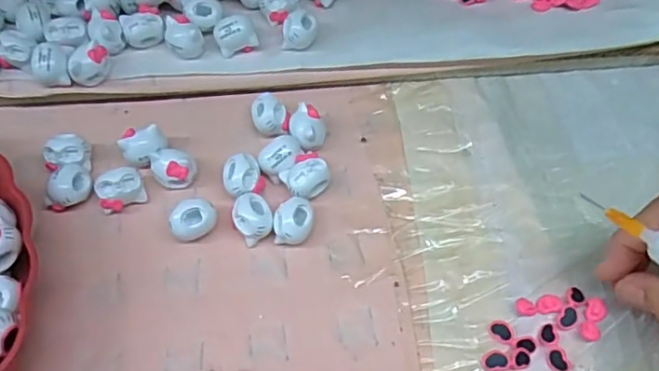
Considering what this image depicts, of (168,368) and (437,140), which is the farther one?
(437,140)

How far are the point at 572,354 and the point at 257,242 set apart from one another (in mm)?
171

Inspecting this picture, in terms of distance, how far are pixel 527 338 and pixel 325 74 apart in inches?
7.76

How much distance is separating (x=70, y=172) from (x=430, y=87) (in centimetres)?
22.5

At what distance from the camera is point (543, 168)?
34.3cm

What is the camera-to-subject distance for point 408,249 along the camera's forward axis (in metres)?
0.32

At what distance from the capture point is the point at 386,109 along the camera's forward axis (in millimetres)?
366

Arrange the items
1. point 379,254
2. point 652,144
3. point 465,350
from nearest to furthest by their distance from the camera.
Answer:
point 465,350, point 379,254, point 652,144

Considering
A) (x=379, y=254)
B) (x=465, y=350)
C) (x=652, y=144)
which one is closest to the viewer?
(x=465, y=350)

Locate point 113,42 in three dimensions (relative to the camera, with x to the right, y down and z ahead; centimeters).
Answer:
(-13.7, -9.0, 36.8)

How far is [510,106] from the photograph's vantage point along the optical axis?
367 millimetres

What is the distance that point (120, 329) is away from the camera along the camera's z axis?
300mm

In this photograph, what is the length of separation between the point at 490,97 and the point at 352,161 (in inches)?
3.95

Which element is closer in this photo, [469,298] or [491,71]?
[469,298]

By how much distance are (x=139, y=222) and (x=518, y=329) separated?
8.39 inches

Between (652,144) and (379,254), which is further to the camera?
(652,144)

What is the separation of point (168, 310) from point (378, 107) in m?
0.17

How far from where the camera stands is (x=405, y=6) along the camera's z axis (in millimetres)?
395

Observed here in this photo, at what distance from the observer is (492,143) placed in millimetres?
352

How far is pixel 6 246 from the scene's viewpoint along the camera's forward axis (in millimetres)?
283

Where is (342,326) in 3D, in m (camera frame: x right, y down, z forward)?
(0.006, 0.072, 0.296)

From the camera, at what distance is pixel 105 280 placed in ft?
1.03

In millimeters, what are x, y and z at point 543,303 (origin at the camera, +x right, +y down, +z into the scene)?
(108, 59, 294)
